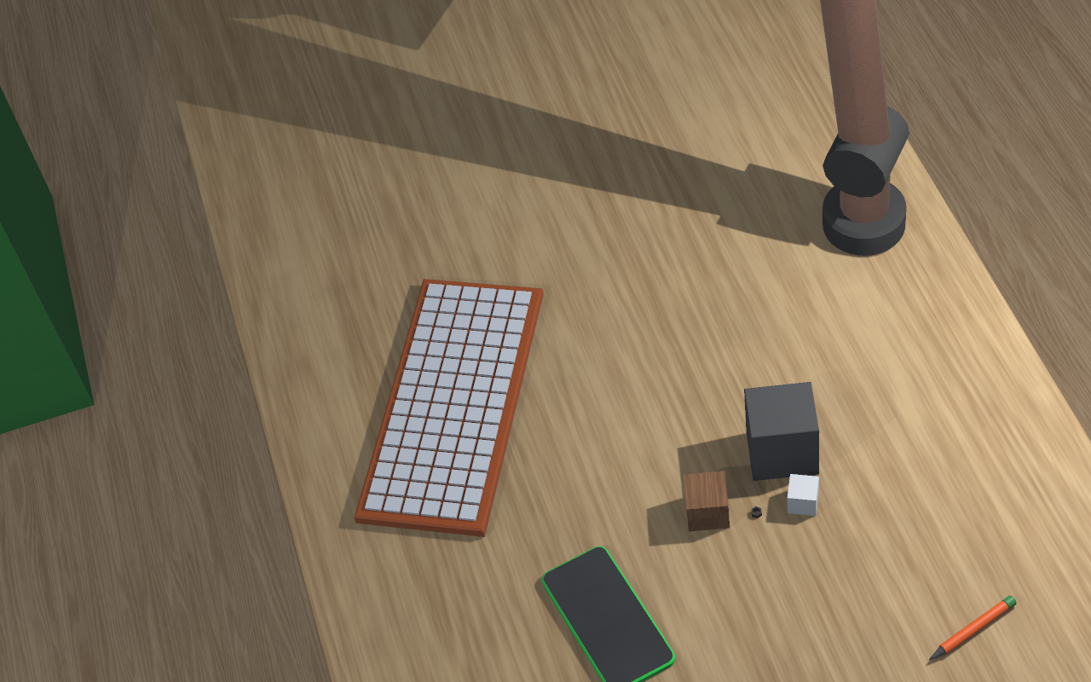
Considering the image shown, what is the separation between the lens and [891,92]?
299.6 centimetres

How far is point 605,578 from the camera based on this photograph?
1802mm

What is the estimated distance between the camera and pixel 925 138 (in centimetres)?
293.0

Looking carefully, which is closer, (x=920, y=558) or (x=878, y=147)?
(x=920, y=558)

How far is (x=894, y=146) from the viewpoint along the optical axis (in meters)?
1.921

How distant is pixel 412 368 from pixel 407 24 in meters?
0.531

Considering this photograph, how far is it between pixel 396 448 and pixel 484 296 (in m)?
0.205

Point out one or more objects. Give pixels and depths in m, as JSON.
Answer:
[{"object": "block", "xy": [803, 494], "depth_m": 1.811}]

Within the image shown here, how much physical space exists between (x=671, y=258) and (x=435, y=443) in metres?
0.335

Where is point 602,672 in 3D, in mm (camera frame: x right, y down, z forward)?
(51, 301, 1743)

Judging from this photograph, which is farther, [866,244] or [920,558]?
[866,244]

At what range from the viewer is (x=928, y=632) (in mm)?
1740

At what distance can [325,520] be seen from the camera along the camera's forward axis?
1.887 m

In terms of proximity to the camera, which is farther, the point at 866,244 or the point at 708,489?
the point at 866,244

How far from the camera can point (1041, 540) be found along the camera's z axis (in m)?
1.785

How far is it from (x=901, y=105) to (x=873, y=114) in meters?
1.135

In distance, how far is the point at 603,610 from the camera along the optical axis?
1.781m

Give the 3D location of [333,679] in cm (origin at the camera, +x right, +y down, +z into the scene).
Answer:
(-19.6, 31.3, 177.9)
